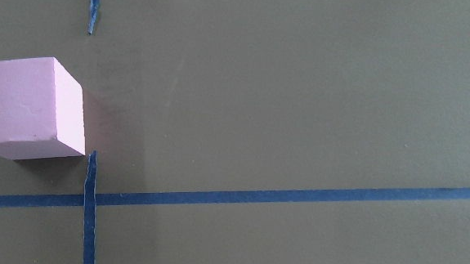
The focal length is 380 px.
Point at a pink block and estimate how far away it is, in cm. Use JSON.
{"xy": [25, 101], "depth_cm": 24.5}
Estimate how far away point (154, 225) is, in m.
0.296
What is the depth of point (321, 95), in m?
0.312
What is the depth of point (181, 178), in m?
0.301
